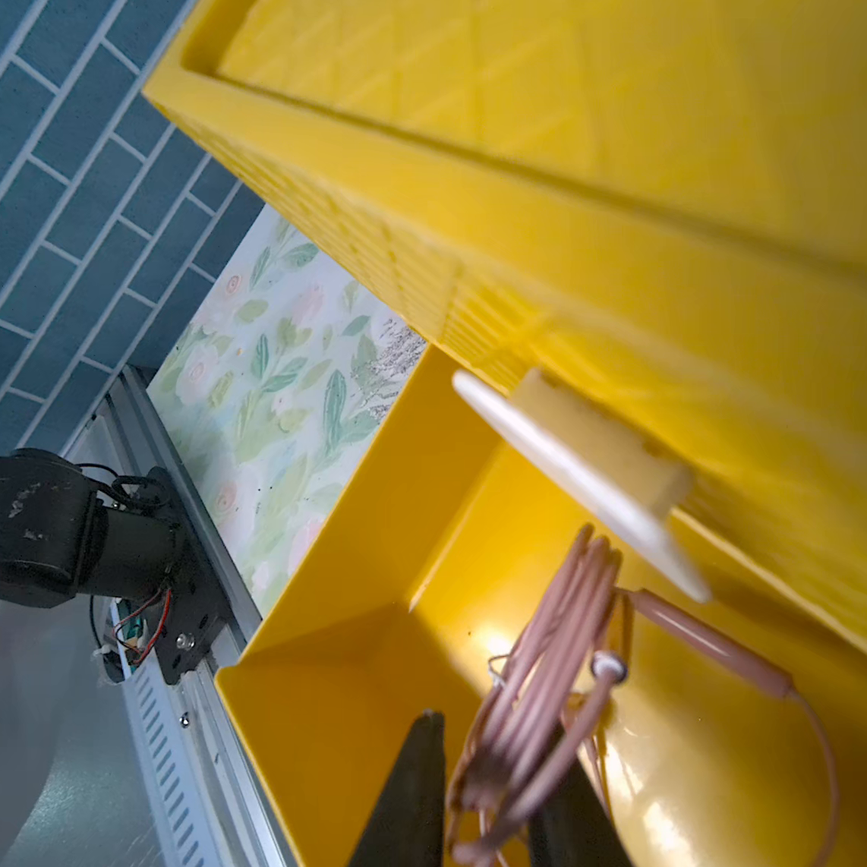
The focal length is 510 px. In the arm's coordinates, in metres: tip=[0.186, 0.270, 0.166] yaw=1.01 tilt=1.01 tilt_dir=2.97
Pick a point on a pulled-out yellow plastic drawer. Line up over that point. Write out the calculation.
Pulled-out yellow plastic drawer: at (415, 587)
Where the gripper would land: (666, 717)
Offset right in the picture ~ -0.080 m
Offset up in the picture ~ 0.045 m
Picture right, in the arm's axes = (cos(yaw), sin(yaw)) = (cos(1.01), sin(1.01)) = (0.532, 0.847)
Picture up, in the arm's axes = (-sin(yaw), cos(yaw)) = (-0.847, 0.532)
Move = offset right * picture right + offset up * picture up = -0.080 * (0.532, 0.847) + 0.045 * (-0.847, 0.532) = (-0.081, -0.044) m
New position = tip + move = (0.186, 0.270) + (-0.081, -0.044) = (0.105, 0.226) m
Distance to move = sqrt((-0.081)**2 + (-0.044)**2) = 0.092 m
Lined up before moving (within 0.02 m)? 0.092 >= 0.02, so no
